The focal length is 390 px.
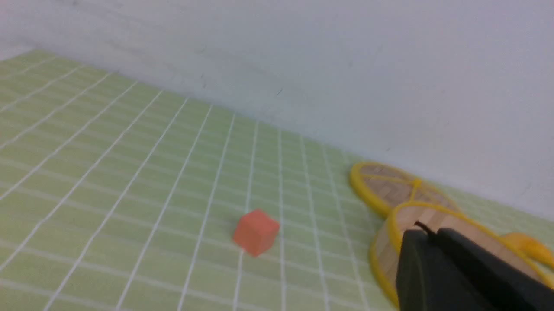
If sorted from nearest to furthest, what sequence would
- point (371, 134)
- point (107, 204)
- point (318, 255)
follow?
point (107, 204)
point (318, 255)
point (371, 134)

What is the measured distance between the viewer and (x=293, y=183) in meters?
0.620

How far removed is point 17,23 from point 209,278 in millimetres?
612

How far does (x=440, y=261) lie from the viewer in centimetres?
9.2

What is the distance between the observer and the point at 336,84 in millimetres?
757

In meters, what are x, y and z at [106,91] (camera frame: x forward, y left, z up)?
(0.655, 0.288, 0.115)

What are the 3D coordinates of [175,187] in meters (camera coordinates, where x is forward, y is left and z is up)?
(0.494, 0.131, -0.035)

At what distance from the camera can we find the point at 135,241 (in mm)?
391

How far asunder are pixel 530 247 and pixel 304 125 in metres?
0.459

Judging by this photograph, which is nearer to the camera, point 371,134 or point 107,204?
point 107,204

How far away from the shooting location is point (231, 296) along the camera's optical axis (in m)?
0.374

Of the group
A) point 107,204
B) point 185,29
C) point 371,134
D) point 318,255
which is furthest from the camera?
point 371,134

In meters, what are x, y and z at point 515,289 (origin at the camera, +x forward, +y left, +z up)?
(0.080, -0.048, -0.027)

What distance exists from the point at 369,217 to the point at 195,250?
306mm

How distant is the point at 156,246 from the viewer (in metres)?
0.396

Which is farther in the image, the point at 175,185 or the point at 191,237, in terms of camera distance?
the point at 175,185

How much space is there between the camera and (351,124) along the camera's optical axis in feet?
2.629

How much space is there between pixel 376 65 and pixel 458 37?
15.1cm

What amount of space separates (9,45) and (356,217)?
0.658 m

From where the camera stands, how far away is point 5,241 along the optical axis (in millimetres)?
335

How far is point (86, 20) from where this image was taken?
68.8 cm

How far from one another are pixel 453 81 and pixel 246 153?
42.9 cm

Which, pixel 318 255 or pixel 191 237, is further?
pixel 318 255
